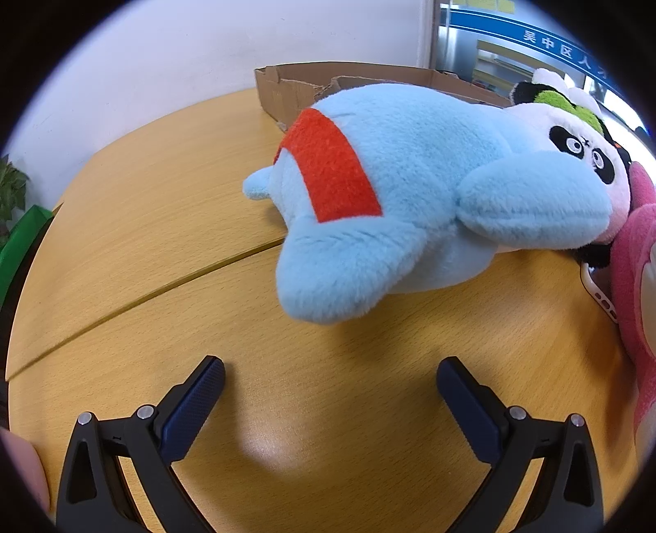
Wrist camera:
Can you tell how far pixel (192, 222) is from the camera (meters)? Answer in JSON. Answer: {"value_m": 0.180}
Which is farther out, pixel (229, 104) or pixel (235, 372)? Answer in JSON. Answer: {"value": "pixel (229, 104)"}
How far into the scene is pixel (224, 390), counting from the camera (meters)? Answer in JSON. Answer: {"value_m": 0.109}
